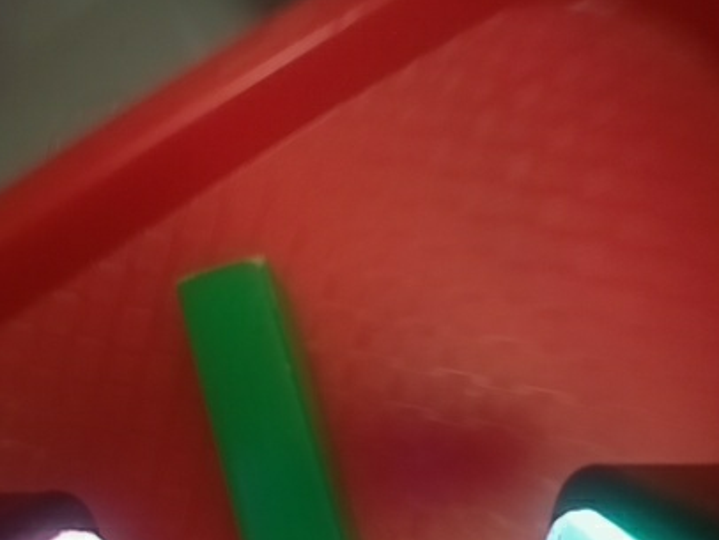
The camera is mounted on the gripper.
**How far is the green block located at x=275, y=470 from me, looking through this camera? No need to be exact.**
Roughly 108 mm.

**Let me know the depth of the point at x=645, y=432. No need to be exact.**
Roughly 127 mm.

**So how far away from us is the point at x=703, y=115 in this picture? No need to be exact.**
Roughly 141 mm.

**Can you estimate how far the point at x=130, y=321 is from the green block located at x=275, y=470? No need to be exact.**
Roughly 49 mm.

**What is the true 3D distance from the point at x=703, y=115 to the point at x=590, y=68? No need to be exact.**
Roughly 29 mm.

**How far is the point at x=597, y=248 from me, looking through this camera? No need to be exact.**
Roughly 135 mm.

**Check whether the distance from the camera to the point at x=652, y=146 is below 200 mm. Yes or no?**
Yes.

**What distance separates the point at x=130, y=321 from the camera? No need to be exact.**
Roughly 129 mm.

